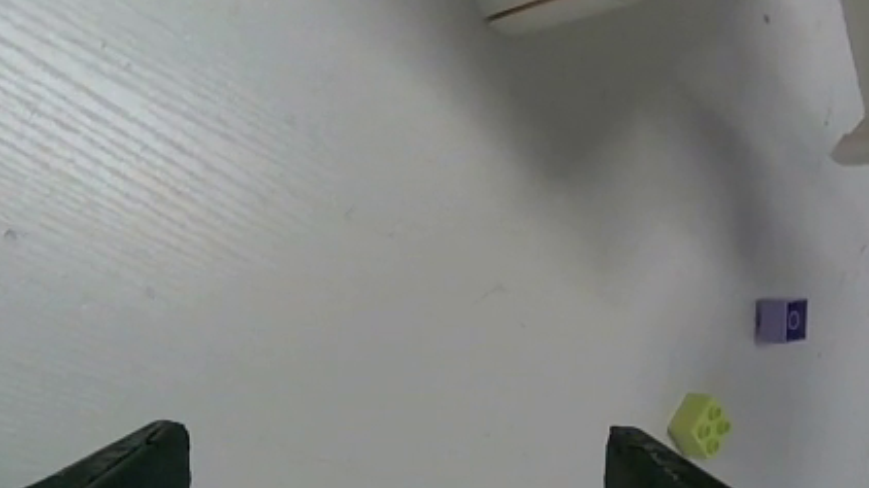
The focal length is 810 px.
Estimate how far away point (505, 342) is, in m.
0.439
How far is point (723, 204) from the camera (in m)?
0.552
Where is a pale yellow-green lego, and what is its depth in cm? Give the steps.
Pixel: (699, 427)
Edge pixels: (675, 412), (721, 439)
Size in the image = sqrt((721 - 675)^2 + (439 - 412)^2) = 53 px
Actual size: about 3.7 cm
Depth = focal length * actual size / size in the image = 810 * 3.7 / 53 = 56.5 cm
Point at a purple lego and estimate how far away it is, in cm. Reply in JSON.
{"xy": [781, 318], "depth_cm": 57.8}
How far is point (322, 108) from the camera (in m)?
0.357
